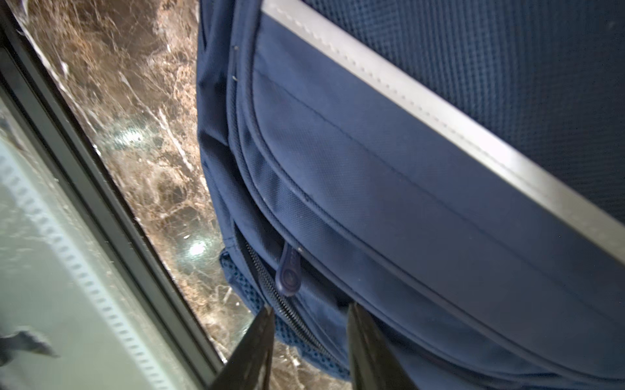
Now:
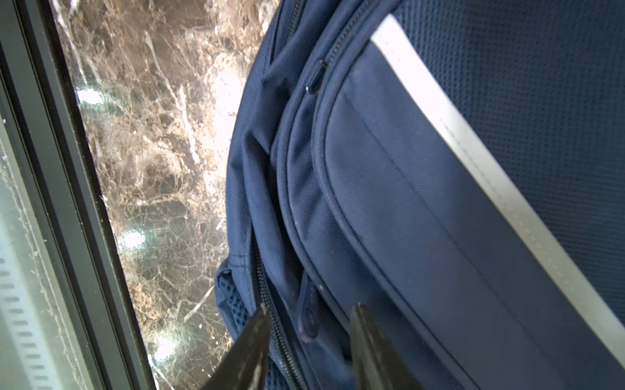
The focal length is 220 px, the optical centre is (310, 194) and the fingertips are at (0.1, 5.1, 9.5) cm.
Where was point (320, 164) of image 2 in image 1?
[259, 142]
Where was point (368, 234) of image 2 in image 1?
[317, 193]
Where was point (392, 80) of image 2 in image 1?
[295, 41]
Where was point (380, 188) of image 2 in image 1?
[319, 147]
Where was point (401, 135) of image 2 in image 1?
[323, 91]
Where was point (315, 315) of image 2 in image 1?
[297, 272]
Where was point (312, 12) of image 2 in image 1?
[219, 2]
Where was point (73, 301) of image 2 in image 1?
[145, 302]
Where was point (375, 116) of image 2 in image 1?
[294, 82]
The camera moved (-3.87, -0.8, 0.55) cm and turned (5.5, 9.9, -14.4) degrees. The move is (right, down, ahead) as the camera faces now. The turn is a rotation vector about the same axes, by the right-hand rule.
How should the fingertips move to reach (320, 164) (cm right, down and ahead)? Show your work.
Match in image 1: (259, 142)
Lens distortion: small
Without the rotation = (259, 142) rotated by (-5.5, -9.9, 14.4) degrees = (232, 145)
Disparity in x = 232 - 320 = -88 px
Pixels from centre = 232 - 310 = -78 px
Depth = (focal length × move right - pixels from centre × move ahead) / disparity = (220 × (-3.87) - (-78) × 0.55) / (-88) = (-851.4 - (-42.9)) / (-88) = -808.5 / (-88) = 9.2 cm
Right of the camera = (x - centre x) × depth / focal length = (320 - 310) × 9.2 / 220 = 0.4 cm
Down from the camera = (y - centre y) × depth / focal length = (164 - 194) × 9.2 / 220 = -1.3 cm
From the fingertips = (right, down, depth) - fingertips = (0.4, -1.3, 9.2) - (0.1, 5.1, 9.5) = (0.3, -6.4, -0.3) cm
If I closed now, would that point be between the fingertips? no
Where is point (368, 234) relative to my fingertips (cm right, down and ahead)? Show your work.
Match in image 1: (317, 193)
Lens distortion: small
Without the rotation = (317, 193) rotated by (-5.5, -9.9, 14.4) degrees = (276, 211)
Disparity in x = 276 - 368 = -92 px
Pixels from centre = 276 - 310 = -34 px
Depth = (focal length × move right - pixels from centre × move ahead) / disparity = (220 × (-3.87) - (-34) × 0.55) / (-92) = (-851.4 - (-18.7)) / (-92) = -832.7 / (-92) = 9.1 cm
Right of the camera = (x - centre x) × depth / focal length = (368 - 310) × 9.1 / 220 = 2.4 cm
Down from the camera = (y - centre y) × depth / focal length = (234 - 194) × 9.1 / 220 = 1.7 cm
From the fingertips = (right, down, depth) - fingertips = (2.4, 1.7, 9.1) - (0.1, 5.1, 9.5) = (2.3, -3.4, -0.4) cm
If I closed now, would that point be between the fingertips? no
